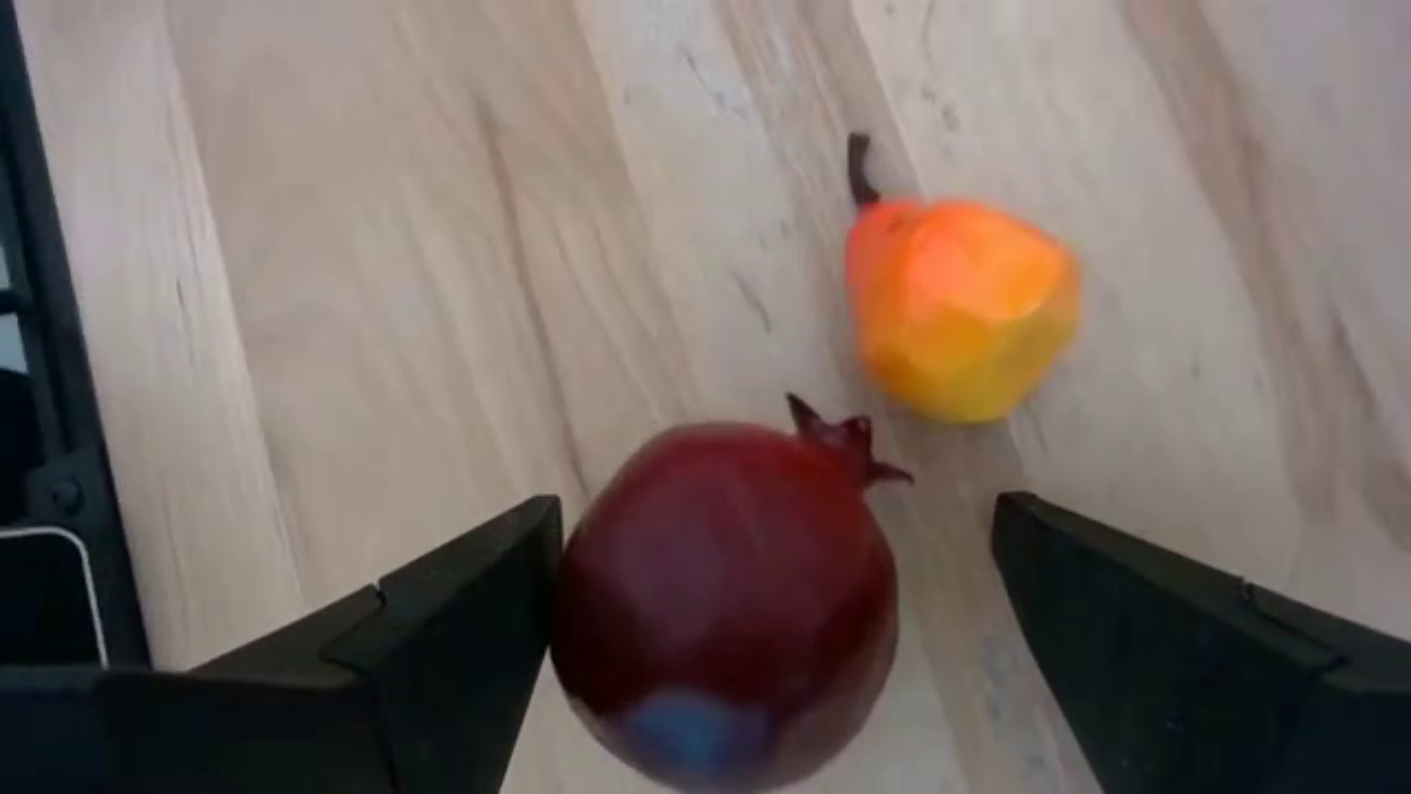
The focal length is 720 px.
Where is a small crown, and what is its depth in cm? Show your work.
Position in the image: (845, 442)
Endpoints: (792, 393), (900, 481)
Apparent size = sqrt((900 - 792)^2 + (481 - 393)^2) = 139 px
True size ≈ 2.3 cm
Depth = focal length * true size / apparent size = 720 * 2.3 / 139 = 11.9 cm
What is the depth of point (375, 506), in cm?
14.2
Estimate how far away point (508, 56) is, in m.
0.138
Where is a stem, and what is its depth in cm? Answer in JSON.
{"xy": [858, 166], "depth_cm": 12.0}
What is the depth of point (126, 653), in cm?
15.1
